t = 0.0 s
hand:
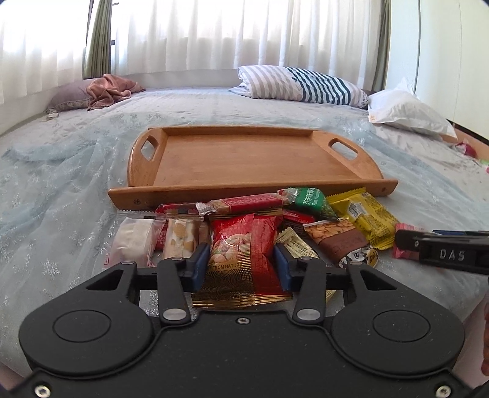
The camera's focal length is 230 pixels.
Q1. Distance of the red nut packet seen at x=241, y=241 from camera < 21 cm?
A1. yes

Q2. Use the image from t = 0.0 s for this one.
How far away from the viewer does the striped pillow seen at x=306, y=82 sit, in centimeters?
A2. about 126.1 cm

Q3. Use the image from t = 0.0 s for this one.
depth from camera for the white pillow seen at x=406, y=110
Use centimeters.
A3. about 85.5 cm

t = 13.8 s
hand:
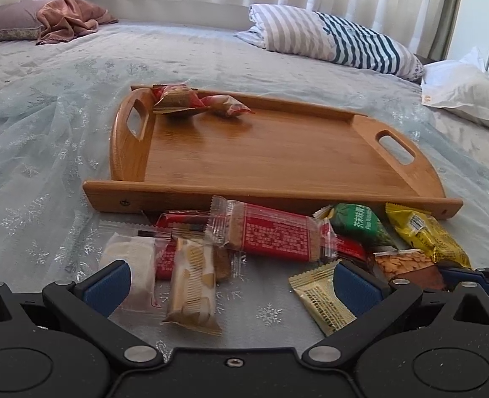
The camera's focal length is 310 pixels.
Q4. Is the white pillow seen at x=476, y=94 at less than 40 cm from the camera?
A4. no

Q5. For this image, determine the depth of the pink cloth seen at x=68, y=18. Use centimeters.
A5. about 84.0 cm

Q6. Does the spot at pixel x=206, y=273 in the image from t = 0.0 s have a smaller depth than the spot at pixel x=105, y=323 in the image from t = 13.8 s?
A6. no

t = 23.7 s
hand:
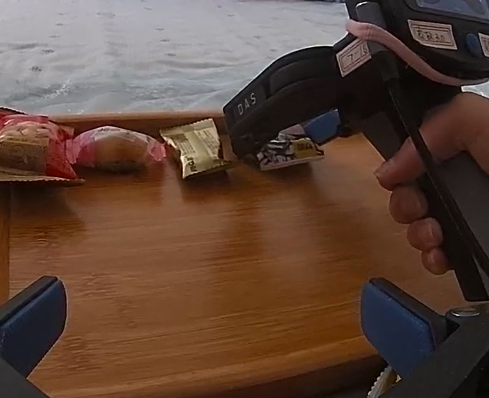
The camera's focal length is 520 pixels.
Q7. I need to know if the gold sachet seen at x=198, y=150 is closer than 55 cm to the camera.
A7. yes

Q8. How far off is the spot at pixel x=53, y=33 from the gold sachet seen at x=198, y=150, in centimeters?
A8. about 44.4 cm

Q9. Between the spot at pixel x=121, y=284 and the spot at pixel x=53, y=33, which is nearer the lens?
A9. the spot at pixel x=121, y=284

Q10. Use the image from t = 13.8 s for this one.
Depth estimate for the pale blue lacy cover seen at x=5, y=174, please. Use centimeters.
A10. about 21.4 cm

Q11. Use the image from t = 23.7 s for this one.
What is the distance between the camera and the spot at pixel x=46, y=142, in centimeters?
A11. about 28.9 cm

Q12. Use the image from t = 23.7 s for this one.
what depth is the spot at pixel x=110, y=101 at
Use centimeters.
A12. about 44.8 cm

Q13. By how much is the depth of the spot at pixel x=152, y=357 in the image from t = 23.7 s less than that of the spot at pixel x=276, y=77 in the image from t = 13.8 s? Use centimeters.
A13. 50.0 cm

